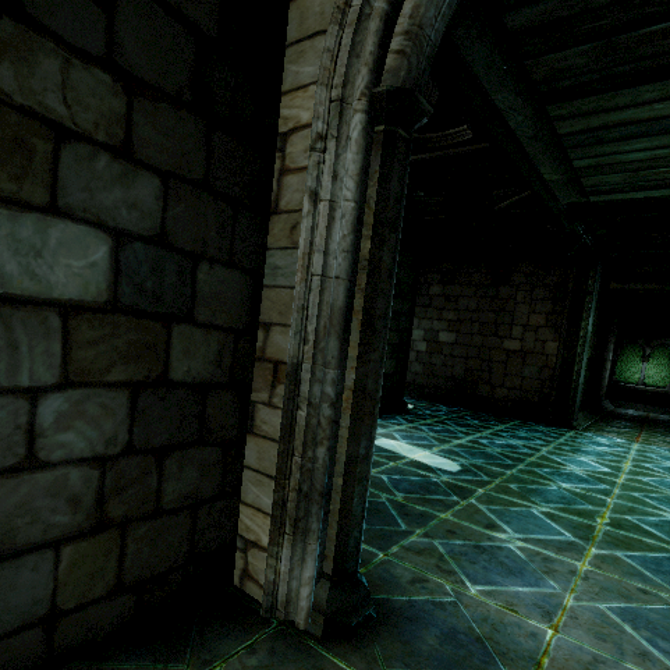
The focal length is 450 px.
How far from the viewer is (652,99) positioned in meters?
4.78

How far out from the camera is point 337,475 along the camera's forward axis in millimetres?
2616

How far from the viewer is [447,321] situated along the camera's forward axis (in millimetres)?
13875

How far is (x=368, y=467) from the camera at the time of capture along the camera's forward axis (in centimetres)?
289

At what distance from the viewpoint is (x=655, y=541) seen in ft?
15.0

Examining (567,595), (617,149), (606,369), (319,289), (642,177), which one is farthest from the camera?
(606,369)

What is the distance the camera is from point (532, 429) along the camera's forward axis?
1062 centimetres

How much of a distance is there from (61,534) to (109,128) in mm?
1854

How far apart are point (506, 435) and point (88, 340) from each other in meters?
9.14

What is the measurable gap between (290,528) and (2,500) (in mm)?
1460

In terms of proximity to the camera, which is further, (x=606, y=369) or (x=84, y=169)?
(x=606, y=369)

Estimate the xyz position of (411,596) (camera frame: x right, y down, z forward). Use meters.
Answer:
(0.53, 1.82, 2.98)

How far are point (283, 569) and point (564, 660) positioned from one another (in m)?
1.73

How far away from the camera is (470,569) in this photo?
3.48 meters

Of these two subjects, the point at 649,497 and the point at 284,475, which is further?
the point at 649,497

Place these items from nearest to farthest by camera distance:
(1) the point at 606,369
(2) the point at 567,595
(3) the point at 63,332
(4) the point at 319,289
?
(3) the point at 63,332, (4) the point at 319,289, (2) the point at 567,595, (1) the point at 606,369

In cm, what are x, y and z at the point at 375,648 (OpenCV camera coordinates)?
(23, 179, 241)

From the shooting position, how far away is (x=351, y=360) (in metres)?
2.61

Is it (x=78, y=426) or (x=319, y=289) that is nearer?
(x=78, y=426)

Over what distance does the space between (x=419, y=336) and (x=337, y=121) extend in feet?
39.9

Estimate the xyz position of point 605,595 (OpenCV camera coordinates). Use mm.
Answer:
(2045, 1991, 3344)

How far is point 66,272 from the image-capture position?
1899mm

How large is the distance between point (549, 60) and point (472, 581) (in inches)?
177
